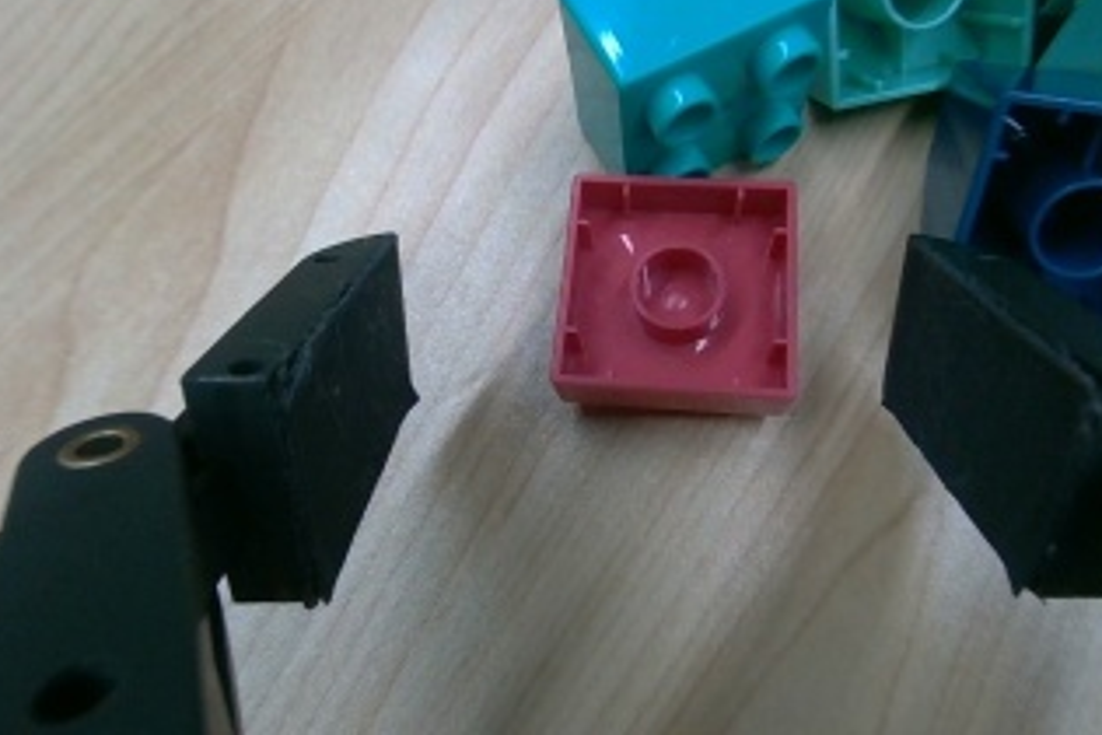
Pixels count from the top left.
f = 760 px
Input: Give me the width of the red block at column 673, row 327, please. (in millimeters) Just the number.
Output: 31
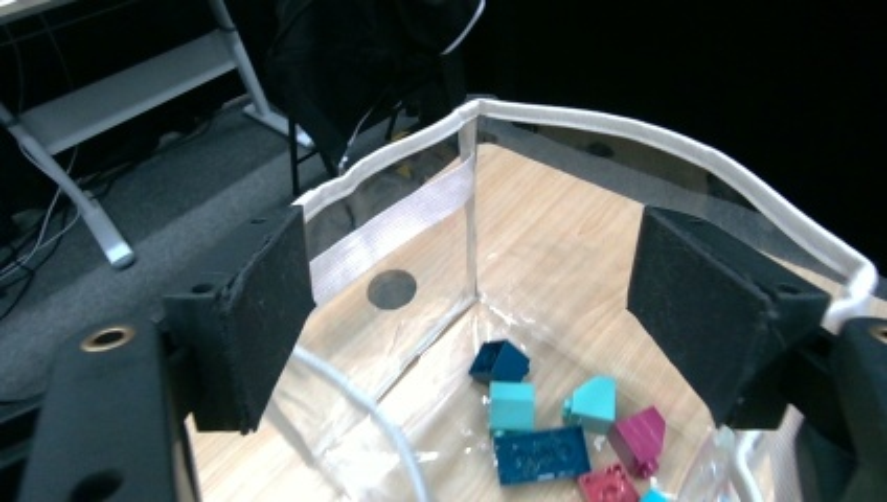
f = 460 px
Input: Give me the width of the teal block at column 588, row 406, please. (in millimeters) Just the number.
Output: 33
